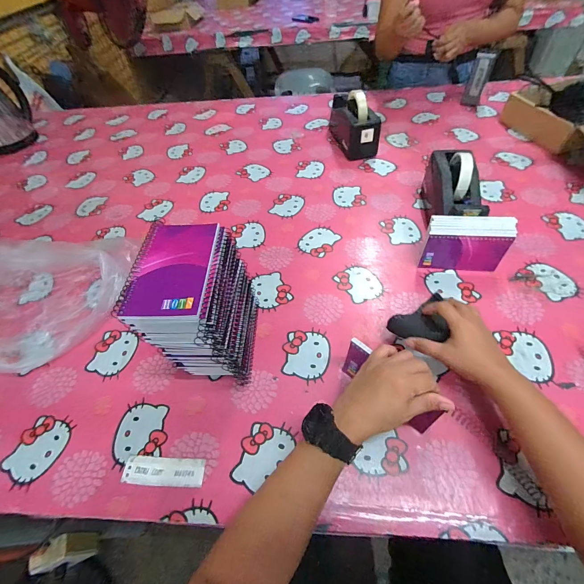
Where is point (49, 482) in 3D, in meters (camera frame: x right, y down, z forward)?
(-0.317, 0.249, 0.388)

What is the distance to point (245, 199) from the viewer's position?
717 millimetres

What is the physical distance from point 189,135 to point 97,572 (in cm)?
129.6

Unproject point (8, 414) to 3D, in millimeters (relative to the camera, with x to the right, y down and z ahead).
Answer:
(-424, 183, 444)

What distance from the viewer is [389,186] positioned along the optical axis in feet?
2.295

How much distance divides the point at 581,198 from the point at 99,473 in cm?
99.5

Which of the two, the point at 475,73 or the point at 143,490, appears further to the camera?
the point at 475,73

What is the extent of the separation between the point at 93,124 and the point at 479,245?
1272mm

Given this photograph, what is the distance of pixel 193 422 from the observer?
41.9 cm

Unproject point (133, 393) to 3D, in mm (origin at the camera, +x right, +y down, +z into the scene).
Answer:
(-239, 153, 447)

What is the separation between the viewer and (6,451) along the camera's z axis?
16.37 inches

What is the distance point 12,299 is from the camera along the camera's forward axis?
567 millimetres

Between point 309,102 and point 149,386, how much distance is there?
101.7 centimetres

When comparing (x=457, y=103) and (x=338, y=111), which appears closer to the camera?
(x=338, y=111)

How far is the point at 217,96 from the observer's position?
214.3 centimetres

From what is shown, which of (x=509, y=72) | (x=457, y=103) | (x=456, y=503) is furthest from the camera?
(x=509, y=72)

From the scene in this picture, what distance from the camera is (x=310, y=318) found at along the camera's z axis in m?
0.507

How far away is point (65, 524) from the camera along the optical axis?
26.73 inches

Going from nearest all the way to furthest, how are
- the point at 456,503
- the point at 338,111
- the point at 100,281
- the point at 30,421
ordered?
1. the point at 456,503
2. the point at 30,421
3. the point at 100,281
4. the point at 338,111

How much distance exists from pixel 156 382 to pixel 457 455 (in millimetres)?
429

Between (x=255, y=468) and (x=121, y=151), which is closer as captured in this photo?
(x=255, y=468)

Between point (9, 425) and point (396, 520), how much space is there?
545mm

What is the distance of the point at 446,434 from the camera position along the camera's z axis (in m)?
0.386
